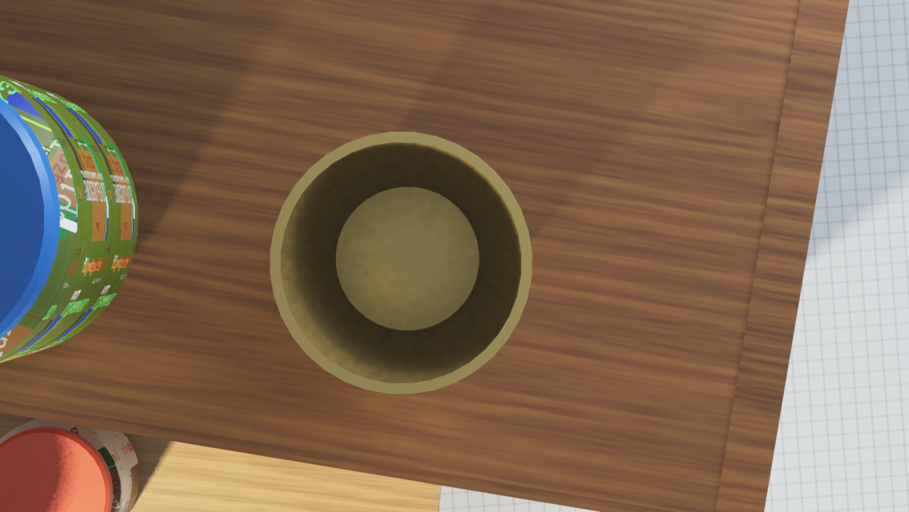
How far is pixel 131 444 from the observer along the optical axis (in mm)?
1345

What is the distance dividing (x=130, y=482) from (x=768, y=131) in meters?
0.61

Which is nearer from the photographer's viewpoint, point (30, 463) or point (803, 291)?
point (30, 463)

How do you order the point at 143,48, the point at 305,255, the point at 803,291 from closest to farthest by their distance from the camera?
the point at 305,255 < the point at 143,48 < the point at 803,291

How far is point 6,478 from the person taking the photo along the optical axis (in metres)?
1.25

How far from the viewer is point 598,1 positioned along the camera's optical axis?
78.9 cm

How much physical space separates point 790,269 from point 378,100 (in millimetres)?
141

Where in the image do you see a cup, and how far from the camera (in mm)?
(400, 262), 786 mm

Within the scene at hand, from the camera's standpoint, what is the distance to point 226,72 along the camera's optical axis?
2.588 ft

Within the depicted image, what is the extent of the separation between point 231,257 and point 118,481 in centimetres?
50.4

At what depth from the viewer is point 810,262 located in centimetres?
135.1

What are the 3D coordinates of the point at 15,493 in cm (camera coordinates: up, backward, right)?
(-12.0, -125.0, -22.1)

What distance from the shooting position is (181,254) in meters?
0.79

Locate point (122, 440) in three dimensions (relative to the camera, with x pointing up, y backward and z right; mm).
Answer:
(-98, -1327, -177)

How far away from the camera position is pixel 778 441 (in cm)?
135.2

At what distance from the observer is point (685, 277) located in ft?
2.59

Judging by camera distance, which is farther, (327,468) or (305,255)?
(327,468)
